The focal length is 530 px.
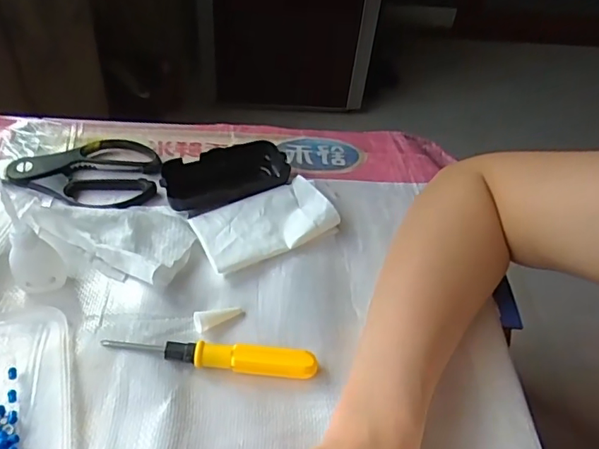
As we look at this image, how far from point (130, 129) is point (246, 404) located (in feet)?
1.051

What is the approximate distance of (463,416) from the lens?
0.347 metres

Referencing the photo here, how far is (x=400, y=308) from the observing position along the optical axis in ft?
1.184

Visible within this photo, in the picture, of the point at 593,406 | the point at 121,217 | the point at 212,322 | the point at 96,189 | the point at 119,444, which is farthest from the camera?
the point at 593,406

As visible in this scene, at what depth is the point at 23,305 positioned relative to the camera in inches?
14.80

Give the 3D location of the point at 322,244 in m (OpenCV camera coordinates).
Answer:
(0.019, 0.017, 0.448)

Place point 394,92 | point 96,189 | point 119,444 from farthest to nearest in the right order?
point 394,92
point 96,189
point 119,444

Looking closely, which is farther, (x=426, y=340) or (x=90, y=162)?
(x=90, y=162)

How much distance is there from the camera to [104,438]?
12.58 inches

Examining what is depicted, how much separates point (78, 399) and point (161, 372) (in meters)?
0.056

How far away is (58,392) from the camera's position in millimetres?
335

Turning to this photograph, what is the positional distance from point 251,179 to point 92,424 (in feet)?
0.795

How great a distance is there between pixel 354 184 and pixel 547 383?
1.209 metres

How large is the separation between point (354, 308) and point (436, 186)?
11.5 centimetres

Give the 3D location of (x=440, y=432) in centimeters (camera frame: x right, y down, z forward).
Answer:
(8.8, 13.0, 33.7)

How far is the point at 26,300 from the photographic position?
1.254ft

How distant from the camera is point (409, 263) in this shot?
0.383 meters

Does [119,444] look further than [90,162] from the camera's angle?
No

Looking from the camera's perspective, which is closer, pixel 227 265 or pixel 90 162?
pixel 227 265

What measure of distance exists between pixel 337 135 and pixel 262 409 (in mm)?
309

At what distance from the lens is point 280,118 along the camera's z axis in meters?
1.992

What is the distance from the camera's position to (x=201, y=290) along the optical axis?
0.401 meters

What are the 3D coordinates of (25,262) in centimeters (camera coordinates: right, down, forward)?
(-19.2, 2.6, 36.1)
